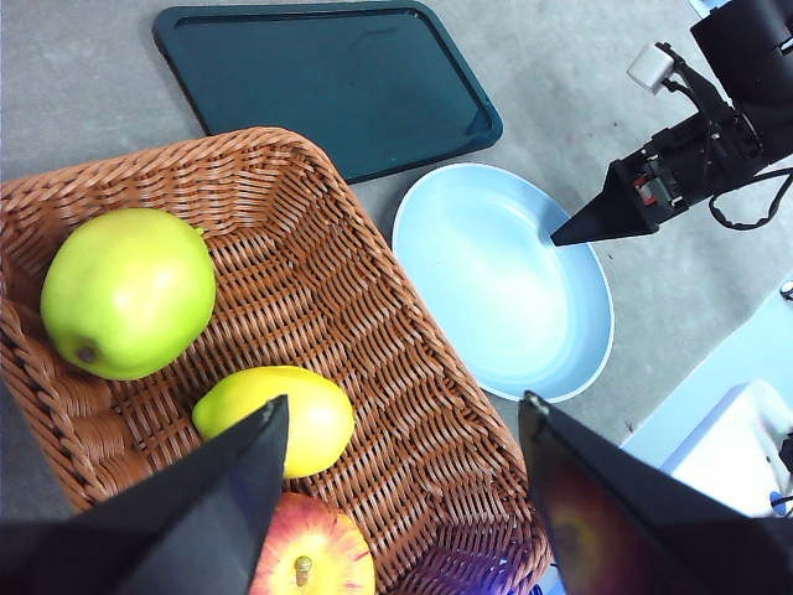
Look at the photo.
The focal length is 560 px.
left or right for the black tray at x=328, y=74 Confirmed: left.
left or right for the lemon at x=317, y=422 Confirmed: left.
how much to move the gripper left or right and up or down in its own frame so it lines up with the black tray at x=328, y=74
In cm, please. It's 6.3 cm left and 8.1 cm up in the gripper's frame.
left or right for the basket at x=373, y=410 Confirmed: left.
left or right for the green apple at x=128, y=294 Confirmed: left.
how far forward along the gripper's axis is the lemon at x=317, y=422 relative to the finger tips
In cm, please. Around 12.2 cm forward.
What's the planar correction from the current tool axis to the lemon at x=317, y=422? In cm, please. To line the gripper up with the lemon at x=317, y=422 in its own frame, it should move 4.3 cm left and 8.2 cm down.
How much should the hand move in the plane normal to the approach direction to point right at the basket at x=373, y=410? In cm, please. To line the gripper up with the basket at x=373, y=410 in its own frame, it should move 2.0 cm left and 11.6 cm down.
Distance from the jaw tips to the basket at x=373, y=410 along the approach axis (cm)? 18.8 cm in the pointing direction.
